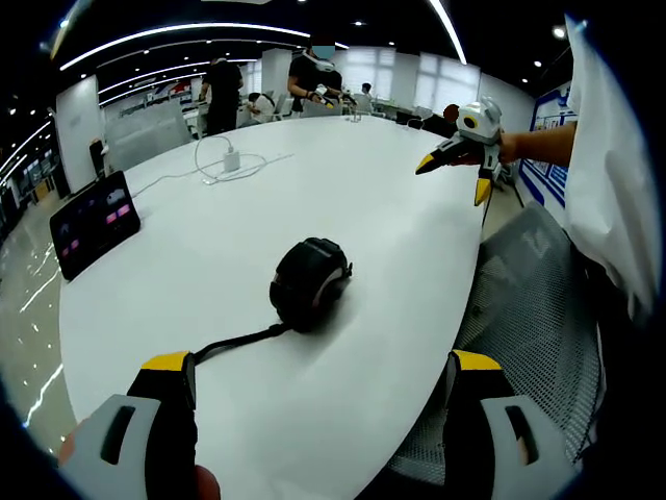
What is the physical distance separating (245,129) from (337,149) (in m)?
0.61

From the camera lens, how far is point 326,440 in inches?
5.71

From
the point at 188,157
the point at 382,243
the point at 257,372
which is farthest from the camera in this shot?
the point at 188,157

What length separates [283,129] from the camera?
3.166 ft

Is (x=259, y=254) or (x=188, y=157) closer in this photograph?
(x=259, y=254)

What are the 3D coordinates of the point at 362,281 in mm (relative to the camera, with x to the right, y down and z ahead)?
(48, 37, 287)

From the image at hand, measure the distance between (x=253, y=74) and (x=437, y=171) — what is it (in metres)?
6.83

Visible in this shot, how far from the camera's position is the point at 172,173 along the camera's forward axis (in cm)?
53.9

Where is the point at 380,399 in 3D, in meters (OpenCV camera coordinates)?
(0.053, 0.143, 0.177)

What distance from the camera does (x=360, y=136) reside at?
0.95m

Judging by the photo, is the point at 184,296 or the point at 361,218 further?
the point at 361,218

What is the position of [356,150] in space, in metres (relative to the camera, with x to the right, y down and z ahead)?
(0.109, -0.379, 0.743)

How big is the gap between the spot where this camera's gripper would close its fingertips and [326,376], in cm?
9.9

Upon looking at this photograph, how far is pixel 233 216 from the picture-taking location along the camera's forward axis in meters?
0.38

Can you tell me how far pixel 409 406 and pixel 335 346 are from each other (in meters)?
0.10

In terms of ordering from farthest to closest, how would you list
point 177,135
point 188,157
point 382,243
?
point 177,135, point 188,157, point 382,243

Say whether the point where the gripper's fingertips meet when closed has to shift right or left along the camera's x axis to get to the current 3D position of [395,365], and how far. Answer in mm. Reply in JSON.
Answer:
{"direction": "right", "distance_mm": 70}

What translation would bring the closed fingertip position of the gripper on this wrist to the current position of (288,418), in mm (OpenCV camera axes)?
(-38, 92, 43)

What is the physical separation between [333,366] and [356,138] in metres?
0.98

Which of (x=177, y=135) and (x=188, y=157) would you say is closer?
(x=188, y=157)

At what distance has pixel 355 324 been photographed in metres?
0.24

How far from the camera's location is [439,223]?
1.359 feet

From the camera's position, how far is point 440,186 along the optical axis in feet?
1.89

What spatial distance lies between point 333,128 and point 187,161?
774 millimetres

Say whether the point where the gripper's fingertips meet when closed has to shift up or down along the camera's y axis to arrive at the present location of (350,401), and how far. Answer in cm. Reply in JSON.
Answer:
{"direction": "down", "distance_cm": 8.2}

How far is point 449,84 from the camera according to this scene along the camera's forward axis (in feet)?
11.54

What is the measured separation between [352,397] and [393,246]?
23.9 cm
